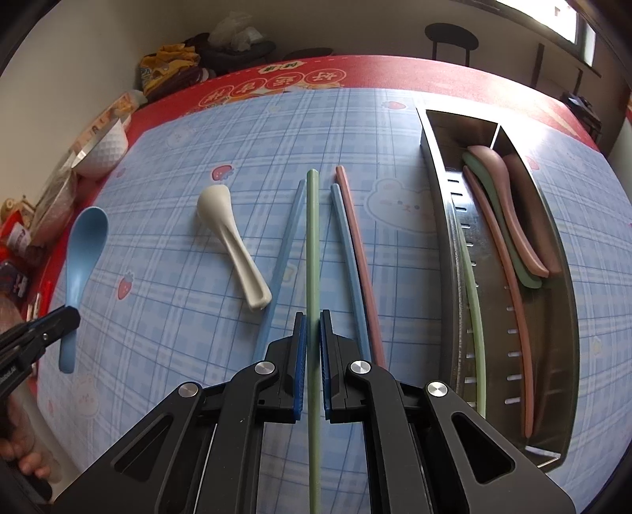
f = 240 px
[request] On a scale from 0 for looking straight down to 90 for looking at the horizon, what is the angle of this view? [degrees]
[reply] 29
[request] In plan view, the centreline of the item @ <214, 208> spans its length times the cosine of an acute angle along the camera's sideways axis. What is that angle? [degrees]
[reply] 63
